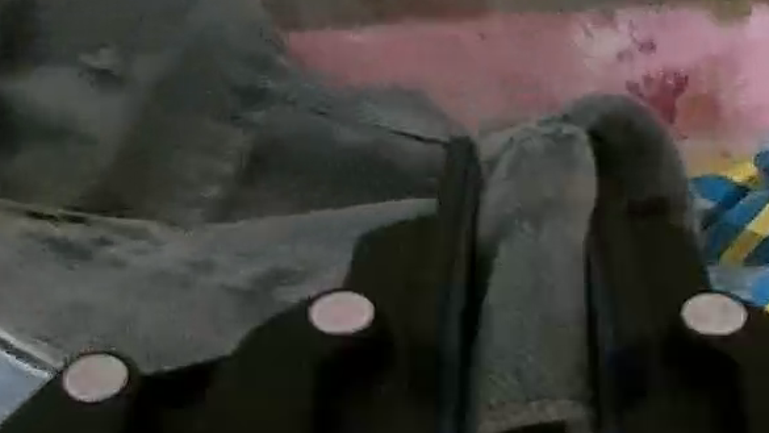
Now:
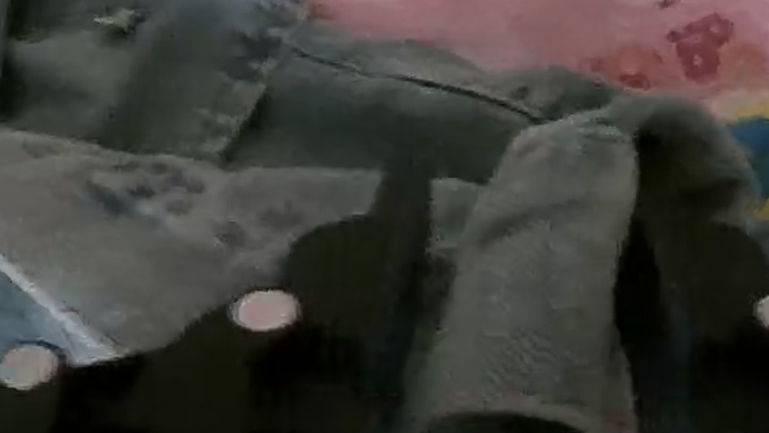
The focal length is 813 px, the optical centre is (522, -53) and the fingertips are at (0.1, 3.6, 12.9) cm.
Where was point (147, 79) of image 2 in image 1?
[147, 128]
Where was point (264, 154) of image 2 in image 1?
[263, 200]
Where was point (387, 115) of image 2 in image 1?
[378, 164]
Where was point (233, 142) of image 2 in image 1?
[232, 188]
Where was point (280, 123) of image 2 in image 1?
[275, 169]
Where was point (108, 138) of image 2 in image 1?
[114, 184]
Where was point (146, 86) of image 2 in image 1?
[146, 134]
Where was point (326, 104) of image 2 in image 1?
[319, 152]
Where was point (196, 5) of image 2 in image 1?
[189, 56]
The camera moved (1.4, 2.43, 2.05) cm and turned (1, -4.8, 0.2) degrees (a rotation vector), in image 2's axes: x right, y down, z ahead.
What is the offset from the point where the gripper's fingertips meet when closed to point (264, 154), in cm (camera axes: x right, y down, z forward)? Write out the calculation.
Same point in image 1: (263, 200)
Lens distortion: noticeable, but triangulation still works here
Without the rotation = (263, 200) rotated by (-1, 4.8, -0.2) degrees = (336, 210)
Shift in x = 336 − 264 = 72 px
Pixels from centre = 336 − 522 = -186 px
Depth = (focal length × move right − pixels from centre × move ahead) / shift = (813 × 1.4 − (-186) × 2.05) / 72 = (1138.2 − (-381.3)) / 72 = 1519.5 / 72 = 21.1 cm
Right of the camera ≈ -7.1 cm
Down from the camera ≈ 5.7 cm
From the fingertips = (right, down, depth) − fingertips = (-7.1, 5.7, 21.1) − (0.1, 3.6, 12.9) = (-7.2, 2.1, 8.2) cm
Between the fingers? no
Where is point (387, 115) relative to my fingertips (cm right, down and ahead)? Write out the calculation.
Same point in image 1: (378, 164)
Lens distortion: too large to triangulate
Depth by eye ≈ 21.8 cm
Right of the camera = (x − centre x) × depth / focal length = (387 − 522) × 21.8 / 813 = -3.6 cm
Down from the camera = (y − centre y) × depth / focal length = (115 − (-53)) × 21.8 / 813 = 4.5 cm
From the fingertips = (right, down, depth) − fingertips = (-3.6, 4.5, 21.8) − (0.1, 3.6, 12.9) = (-3.7, 0.9, 8.9) cm
Between the fingers? no
